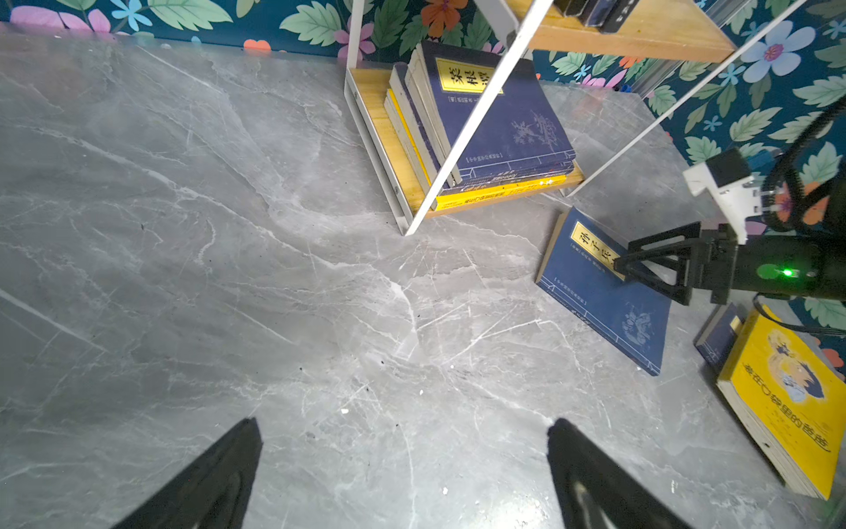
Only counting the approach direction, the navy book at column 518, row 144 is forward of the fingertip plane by 28cm.
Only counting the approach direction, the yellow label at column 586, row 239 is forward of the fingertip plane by 31cm.
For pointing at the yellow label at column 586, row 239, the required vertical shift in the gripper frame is down.
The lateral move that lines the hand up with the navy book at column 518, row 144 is 13cm to the right.
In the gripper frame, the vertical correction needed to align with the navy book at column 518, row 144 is 6cm up.
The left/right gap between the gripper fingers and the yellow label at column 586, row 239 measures 25cm to the right.
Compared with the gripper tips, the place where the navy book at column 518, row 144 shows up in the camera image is higher.
